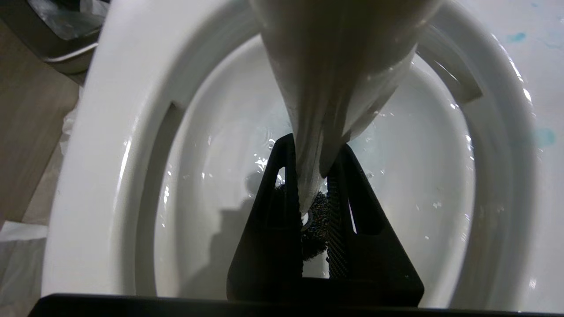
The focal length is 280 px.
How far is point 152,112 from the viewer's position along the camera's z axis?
200 mm

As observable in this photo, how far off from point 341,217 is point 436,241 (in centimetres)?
23.7

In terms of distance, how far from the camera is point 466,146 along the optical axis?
271 mm

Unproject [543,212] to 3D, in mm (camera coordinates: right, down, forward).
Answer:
(190, 39, 206)

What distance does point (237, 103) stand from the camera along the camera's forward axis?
0.980ft

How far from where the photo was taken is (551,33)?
0.708 feet

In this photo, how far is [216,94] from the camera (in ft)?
0.90

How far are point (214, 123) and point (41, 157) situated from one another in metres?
0.51

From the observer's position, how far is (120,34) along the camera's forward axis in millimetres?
191

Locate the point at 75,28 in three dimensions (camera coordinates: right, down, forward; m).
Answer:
(-0.257, -0.161, 0.348)

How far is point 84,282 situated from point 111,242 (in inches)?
1.06

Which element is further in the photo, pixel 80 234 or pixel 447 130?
pixel 447 130

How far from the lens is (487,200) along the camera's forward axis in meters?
0.25

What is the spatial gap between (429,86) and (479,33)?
6.8 centimetres

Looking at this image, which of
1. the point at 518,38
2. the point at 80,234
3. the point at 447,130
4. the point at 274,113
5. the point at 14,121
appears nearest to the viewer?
the point at 80,234

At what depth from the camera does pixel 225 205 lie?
0.31 metres

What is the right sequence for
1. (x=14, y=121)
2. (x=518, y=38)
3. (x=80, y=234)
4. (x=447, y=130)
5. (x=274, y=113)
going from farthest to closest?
(x=14, y=121), (x=274, y=113), (x=447, y=130), (x=518, y=38), (x=80, y=234)

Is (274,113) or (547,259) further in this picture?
(274,113)

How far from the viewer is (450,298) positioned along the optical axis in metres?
0.25

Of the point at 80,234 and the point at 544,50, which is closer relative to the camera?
the point at 80,234

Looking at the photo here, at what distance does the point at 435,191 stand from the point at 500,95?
0.10 m

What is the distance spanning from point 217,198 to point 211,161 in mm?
40

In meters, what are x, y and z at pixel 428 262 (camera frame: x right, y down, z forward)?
(0.141, 0.101, 0.275)
